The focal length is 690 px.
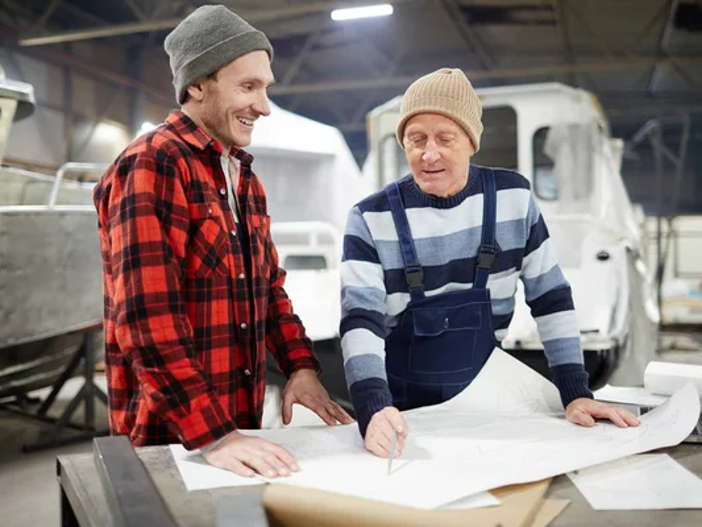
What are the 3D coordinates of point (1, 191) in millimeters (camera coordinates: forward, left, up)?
(5071, 2534, 521)

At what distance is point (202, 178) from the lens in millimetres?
1250

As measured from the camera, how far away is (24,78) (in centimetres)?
1005

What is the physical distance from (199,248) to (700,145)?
59.4 ft

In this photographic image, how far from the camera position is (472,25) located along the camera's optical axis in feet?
32.5

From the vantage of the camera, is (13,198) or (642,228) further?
(642,228)

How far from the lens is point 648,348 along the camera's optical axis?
4210 millimetres

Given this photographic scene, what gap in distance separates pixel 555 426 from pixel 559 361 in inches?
6.3

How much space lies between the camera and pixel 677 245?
33.6 ft

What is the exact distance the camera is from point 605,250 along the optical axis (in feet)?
11.6

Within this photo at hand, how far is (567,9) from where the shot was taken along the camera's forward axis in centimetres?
896

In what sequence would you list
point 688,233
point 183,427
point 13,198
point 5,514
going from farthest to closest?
point 688,233, point 13,198, point 5,514, point 183,427

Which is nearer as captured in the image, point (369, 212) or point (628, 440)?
point (628, 440)

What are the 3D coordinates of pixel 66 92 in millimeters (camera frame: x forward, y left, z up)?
(11038, 4504, 2701)

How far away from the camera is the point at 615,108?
13252mm

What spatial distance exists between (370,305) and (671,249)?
34.8 ft

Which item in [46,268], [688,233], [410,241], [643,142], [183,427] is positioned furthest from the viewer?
[643,142]

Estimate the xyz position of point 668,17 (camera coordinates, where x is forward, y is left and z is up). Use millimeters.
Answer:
(8950, -4148, 3210)

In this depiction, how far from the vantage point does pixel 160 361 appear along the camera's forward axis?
1.10m

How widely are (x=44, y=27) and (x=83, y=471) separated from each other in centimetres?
1046

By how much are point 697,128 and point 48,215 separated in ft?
49.4

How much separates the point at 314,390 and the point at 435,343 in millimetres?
270

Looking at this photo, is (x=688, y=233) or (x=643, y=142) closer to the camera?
(x=688, y=233)
